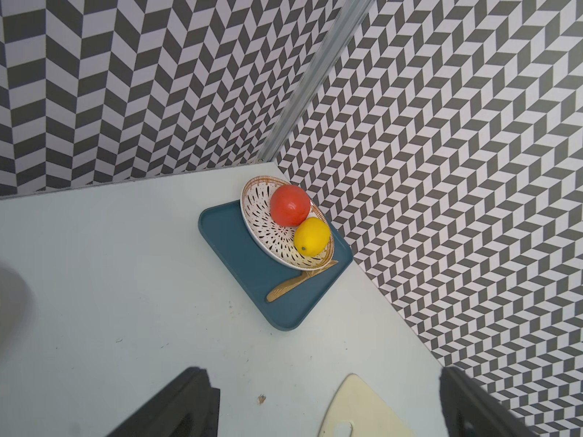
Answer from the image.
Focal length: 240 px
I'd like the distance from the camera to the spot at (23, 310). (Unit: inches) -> 9.1 in, roughly.
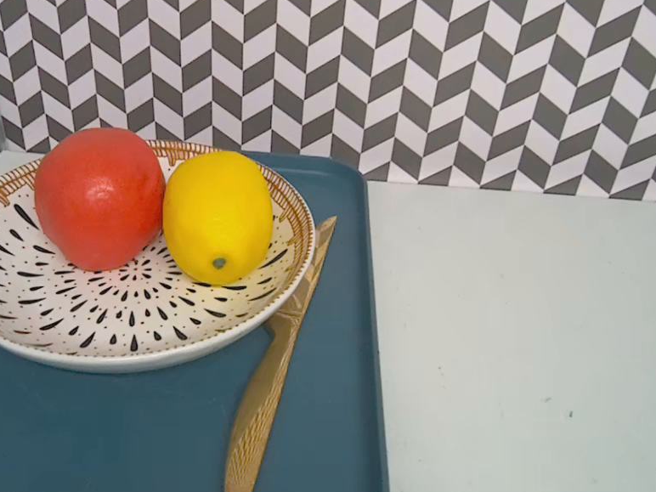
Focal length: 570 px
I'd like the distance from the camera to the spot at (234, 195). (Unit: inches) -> 11.8 in, roughly.
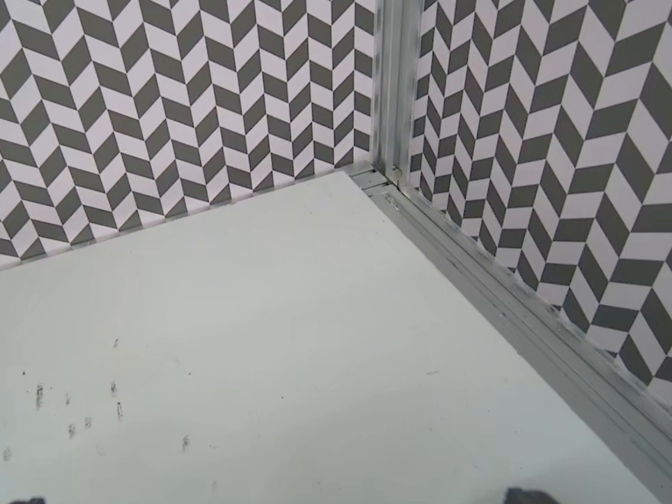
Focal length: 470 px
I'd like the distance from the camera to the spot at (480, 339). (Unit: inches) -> 14.0 in, roughly.
